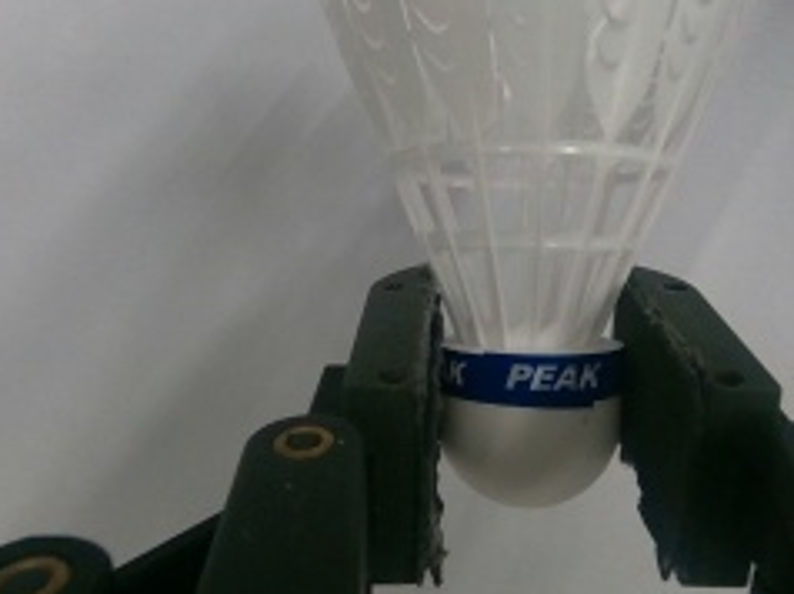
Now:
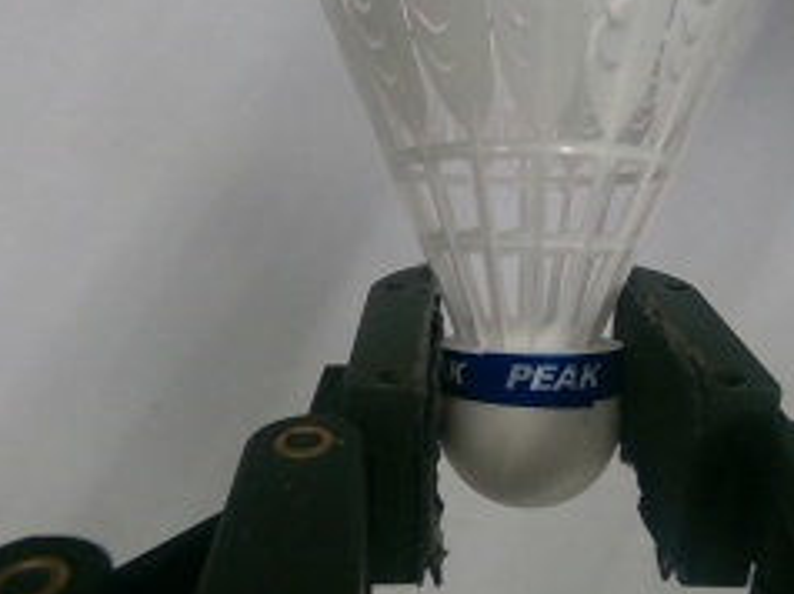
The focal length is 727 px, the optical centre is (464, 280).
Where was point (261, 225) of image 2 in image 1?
[73, 147]
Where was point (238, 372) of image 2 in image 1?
[12, 369]
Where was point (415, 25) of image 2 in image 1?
moved
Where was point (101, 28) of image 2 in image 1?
out of view
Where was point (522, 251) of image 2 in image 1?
moved
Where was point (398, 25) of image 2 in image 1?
moved
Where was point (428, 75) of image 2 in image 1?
moved
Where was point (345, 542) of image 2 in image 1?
on the gripper
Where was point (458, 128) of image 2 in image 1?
moved
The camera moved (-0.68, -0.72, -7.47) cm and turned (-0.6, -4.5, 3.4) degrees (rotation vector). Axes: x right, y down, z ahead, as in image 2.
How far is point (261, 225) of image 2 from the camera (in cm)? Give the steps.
Same point in image 1: (73, 147)
Lens distortion: small
With the camera's turn undone = (73, 147) rotated by (0.6, 4.5, -3.4) degrees = (136, 165)
Disparity in x = 136 - 261 = -125 px
Pixels from centre = 136 - 464 = -328 px
Depth = (focal length * move right - pixels from centre * move ahead) / disparity = (727 * (-0.68) - (-328) * (-7.47)) / (-125) = (-494.36 - 2450.16) / (-125) = -2944.52 / (-125) = 23.6 cm
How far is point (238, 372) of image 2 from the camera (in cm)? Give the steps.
Same point in image 1: (12, 369)
Lens distortion: small
With the camera's turn undone = (12, 369) rotated by (0.6, 4.5, -3.4) degrees = (94, 381)
Disparity in x = 94 - 238 = -144 px
Pixels from centre = 94 - 464 = -370 px
Depth = (focal length * move right - pixels from centre * move ahead) / disparity = (727 * (-0.68) - (-370) * (-7.47)) / (-144) = (-494.36 - 2763.9) / (-144) = -3258.26 / (-144) = 22.6 cm
